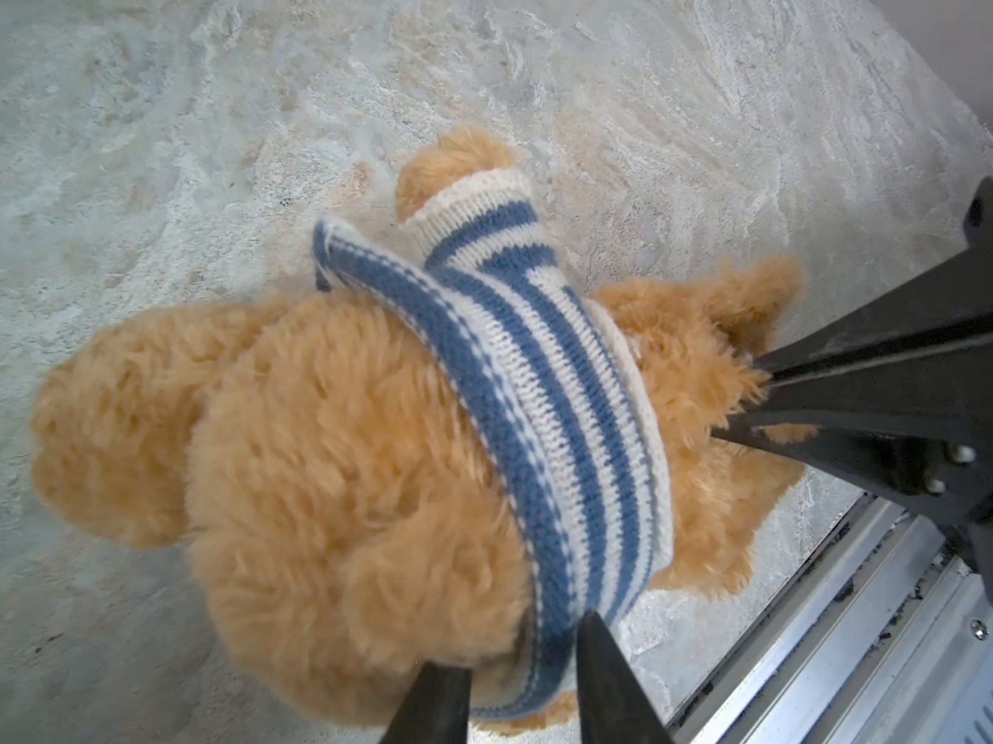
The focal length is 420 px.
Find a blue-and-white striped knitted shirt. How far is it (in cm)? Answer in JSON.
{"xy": [547, 392], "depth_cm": 9.0}
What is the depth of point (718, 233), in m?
0.295
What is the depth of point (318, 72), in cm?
26.0
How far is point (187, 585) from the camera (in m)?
0.176
